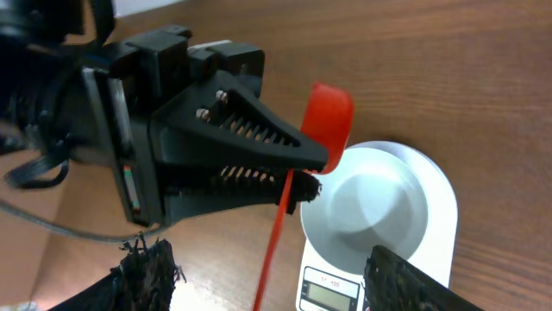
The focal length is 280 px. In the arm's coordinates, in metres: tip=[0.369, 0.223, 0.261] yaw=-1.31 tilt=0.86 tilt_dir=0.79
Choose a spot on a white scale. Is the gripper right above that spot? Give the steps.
White scale: pixel (330, 289)
Where the gripper would land: (394, 242)
Error right in the picture ~ -0.071 m
Error up in the picture ~ -0.053 m
Picture right, in the arm's axes = (cos(yaw), sin(yaw)) = (cos(-1.31), sin(-1.31)) = (0.258, -0.966)
Picture up, in the arm's axes = (-sin(yaw), cos(yaw)) = (0.966, 0.258)
Move = error right * picture right + error up * picture up = -0.071 * (0.258, -0.966) + (-0.053) * (0.966, 0.258) = (-0.070, 0.055) m
New position = tip + move = (0.369, 0.223) + (-0.070, 0.055) = (0.299, 0.278) m
Length of the move = sqrt((-0.070)**2 + 0.055**2) = 0.089 m
Lined up (within 0.02 m)? 0.089 >= 0.02, so no
